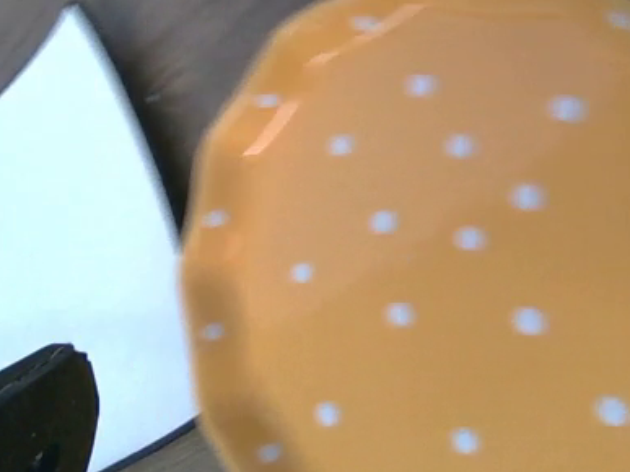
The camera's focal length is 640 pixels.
<question>Is the robot's tool lined up with the orange dotted plate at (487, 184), allowing 2.3 centimetres of error?</question>
<answer>no</answer>
<question>How far back from the lens is the orange dotted plate (centimeters)? Tell me briefly.</question>
<answer>Maybe 19 centimetres.</answer>
